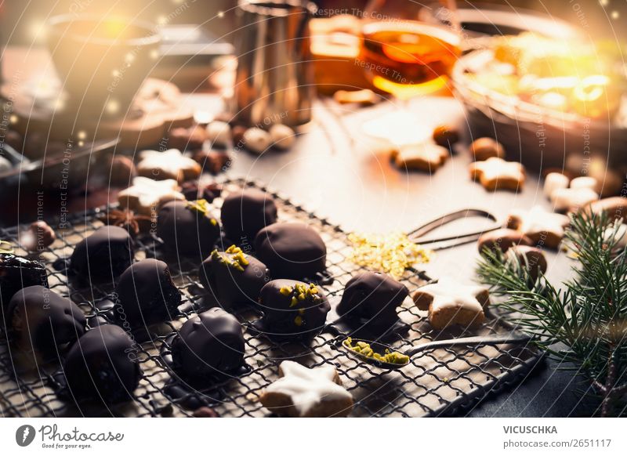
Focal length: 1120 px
**So how far away from us is the metal tongs @ (456, 237) in this picture? [m] Return JSON.**
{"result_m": 0.683}

**So how far away from us is the metal spoon @ (431, 346) in this picture? [m] Return JSON.**
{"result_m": 0.569}

**So how far away from us is the sugar-glazed star cookie @ (307, 392) in this picture? [m] Return JSON.**
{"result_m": 0.520}

**So how far away from us is the star anise @ (128, 221) in this picture? [m] Return JSON.**
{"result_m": 0.651}

